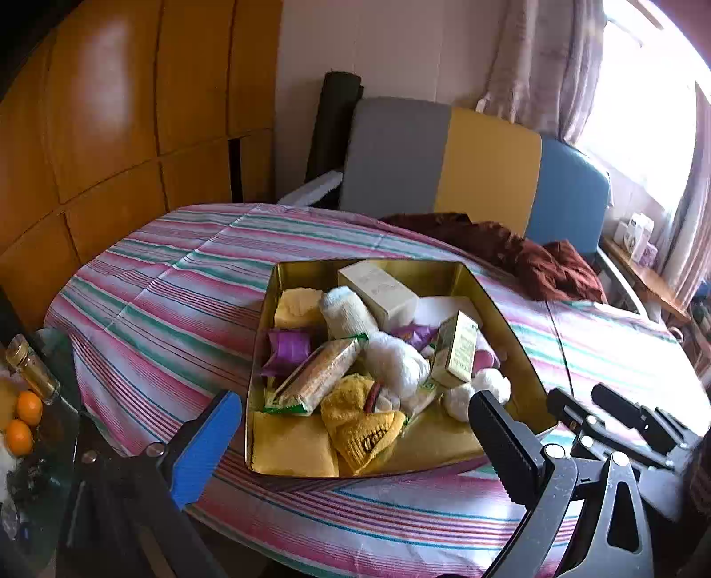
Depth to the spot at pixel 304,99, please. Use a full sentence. Along the camera's viewing axis, the spot at pixel 304,99 is 1059 millimeters out.
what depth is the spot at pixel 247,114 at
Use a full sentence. Seen from the camera, the spot at pixel 247,114 lies at a depth of 935 millimeters.
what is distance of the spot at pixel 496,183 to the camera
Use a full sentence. The z-distance from the camera to the spot at pixel 496,183 is 826 millimeters.
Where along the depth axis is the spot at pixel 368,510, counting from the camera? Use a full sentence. The distance between the camera and the spot at pixel 368,510 comes out to 179 millimeters.
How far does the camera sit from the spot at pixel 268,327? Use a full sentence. Measured from the camera, the spot at pixel 268,327 is 294 millimeters away.
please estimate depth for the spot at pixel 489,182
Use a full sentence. The camera is separated from the spot at pixel 489,182 by 833 millimeters.
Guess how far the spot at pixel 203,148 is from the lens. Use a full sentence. The distance between the lens and the spot at pixel 203,148 is 795 millimeters.
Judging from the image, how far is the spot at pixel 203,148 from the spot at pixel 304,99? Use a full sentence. As the crow flies, the spot at pixel 203,148 to the spot at pixel 304,99 is 610 millimeters.
